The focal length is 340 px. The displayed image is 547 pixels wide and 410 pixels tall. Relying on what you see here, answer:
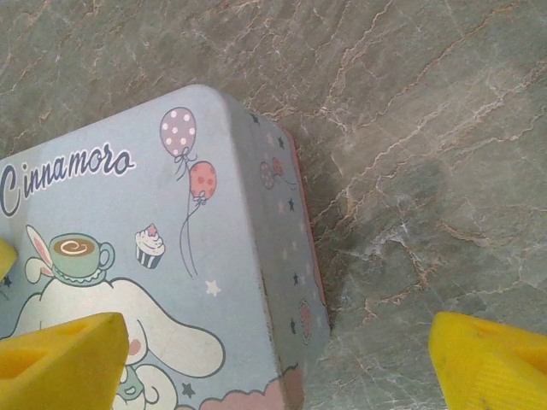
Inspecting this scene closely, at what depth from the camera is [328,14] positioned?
170mm

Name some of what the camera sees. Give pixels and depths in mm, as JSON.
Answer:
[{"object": "lid", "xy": [111, 222], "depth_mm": 133}]

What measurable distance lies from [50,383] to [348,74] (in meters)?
0.165

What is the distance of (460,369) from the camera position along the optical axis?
79 mm

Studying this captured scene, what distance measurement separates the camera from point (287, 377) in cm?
11.5

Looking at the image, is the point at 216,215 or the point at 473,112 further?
the point at 473,112

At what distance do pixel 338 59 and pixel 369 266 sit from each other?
0.107 metres

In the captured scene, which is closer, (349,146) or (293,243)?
(293,243)

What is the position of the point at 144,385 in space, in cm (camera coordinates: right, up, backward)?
(-5.2, -7.2, -13.0)

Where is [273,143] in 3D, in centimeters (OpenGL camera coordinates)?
(-0.1, 2.7, -15.5)

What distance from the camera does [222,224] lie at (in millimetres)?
117

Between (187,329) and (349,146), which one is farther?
(349,146)

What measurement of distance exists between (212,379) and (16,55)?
0.290 metres

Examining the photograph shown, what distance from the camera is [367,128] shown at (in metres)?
0.166

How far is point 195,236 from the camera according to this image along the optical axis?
0.393 ft

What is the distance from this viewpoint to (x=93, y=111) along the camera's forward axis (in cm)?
23.2

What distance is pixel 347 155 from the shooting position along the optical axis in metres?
0.170

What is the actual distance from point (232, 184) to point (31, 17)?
255 mm
